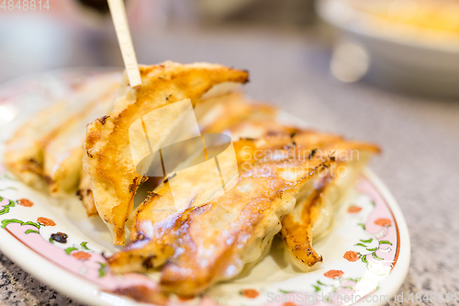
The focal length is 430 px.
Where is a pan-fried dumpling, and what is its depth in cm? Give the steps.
Position in the image: (119, 120)
Endpoints: (94, 198), (193, 63)
Size in the image = √((193 - 94)² + (198 - 63)²) = 167 px
Actual size ≈ 7.2 cm
Distance = focal length × actual size / size in the image = 430 × 7.2 / 167 = 18.5 cm
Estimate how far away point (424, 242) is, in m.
0.249
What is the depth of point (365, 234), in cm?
20.2
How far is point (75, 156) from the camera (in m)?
0.221
